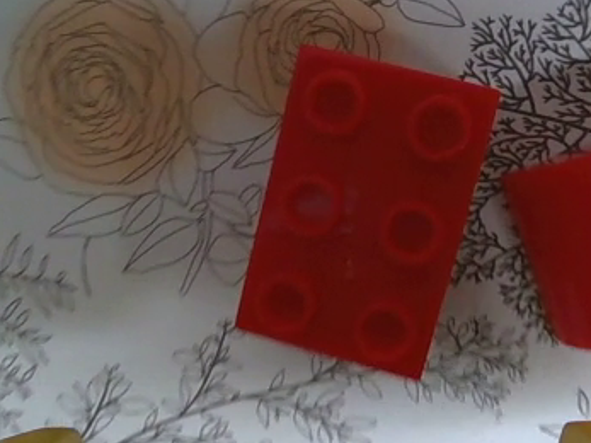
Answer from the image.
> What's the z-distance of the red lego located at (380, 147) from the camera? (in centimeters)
10.2 centimeters
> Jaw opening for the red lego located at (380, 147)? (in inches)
1.2 inches
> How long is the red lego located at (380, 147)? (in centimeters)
4.7 centimeters
